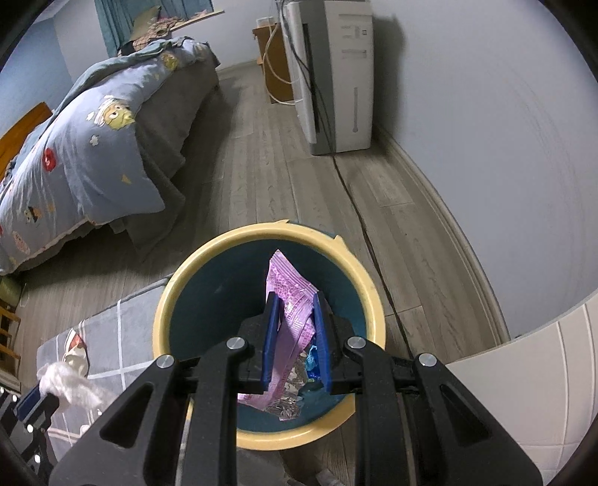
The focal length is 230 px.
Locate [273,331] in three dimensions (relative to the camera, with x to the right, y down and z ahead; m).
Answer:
(-0.009, 0.035, 0.088)

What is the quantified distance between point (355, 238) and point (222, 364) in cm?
55.0

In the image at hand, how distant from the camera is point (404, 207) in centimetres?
61.5

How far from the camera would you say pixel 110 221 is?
47.8cm

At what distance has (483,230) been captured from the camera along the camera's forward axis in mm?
376

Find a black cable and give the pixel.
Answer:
(369, 246)

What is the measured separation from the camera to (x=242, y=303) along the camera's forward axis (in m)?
0.37

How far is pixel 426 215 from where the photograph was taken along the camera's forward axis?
0.59m

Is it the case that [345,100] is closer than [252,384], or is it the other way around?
[252,384]

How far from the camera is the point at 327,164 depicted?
2.518 ft

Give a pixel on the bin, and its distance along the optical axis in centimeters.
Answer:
[187,284], 26.9 centimeters

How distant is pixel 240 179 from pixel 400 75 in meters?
0.64

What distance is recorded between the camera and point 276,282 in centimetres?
12.9

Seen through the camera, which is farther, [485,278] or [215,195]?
[215,195]

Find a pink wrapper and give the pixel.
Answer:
(290,288)

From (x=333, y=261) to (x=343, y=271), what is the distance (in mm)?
17

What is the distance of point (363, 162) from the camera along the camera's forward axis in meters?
0.76

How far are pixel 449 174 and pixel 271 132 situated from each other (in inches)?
30.74

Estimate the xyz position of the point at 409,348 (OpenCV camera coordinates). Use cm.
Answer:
(23.8, 21.7, 40.5)
